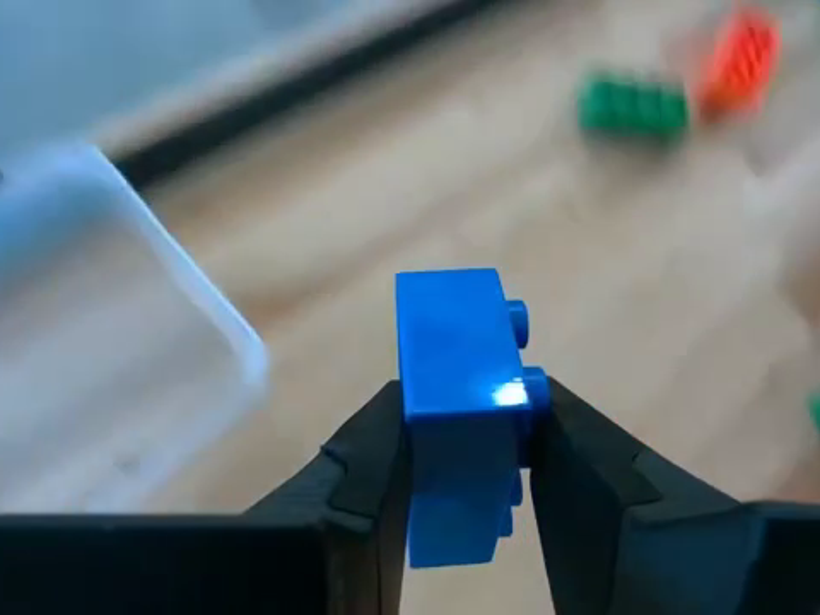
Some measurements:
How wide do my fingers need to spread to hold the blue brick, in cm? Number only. 2.0
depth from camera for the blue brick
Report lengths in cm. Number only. 8.7
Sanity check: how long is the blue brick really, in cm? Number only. 5.8
